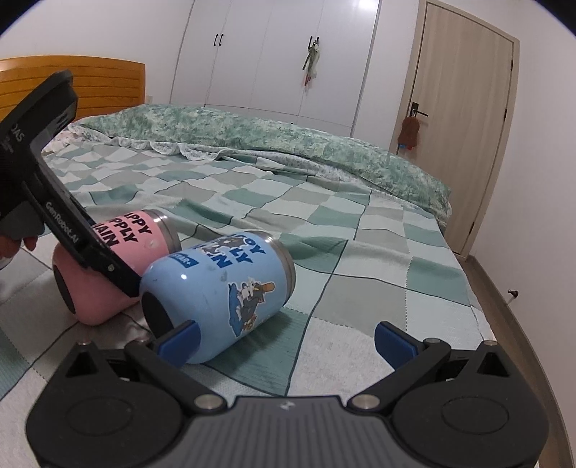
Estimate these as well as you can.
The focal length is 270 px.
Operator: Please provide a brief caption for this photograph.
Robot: A gripper's view of two printed cylindrical containers lying on a bed in a bedroom.
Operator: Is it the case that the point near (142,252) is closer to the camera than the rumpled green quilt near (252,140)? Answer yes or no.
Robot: yes
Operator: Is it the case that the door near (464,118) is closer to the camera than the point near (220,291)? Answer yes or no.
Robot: no
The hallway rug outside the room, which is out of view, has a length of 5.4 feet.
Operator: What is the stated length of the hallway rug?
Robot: 5.4 feet
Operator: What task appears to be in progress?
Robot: Handling cylindrical containers with grippers
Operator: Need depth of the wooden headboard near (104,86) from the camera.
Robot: 124.1 centimeters
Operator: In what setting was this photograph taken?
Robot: A bedroom
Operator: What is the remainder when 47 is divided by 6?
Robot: The remainder is 5.
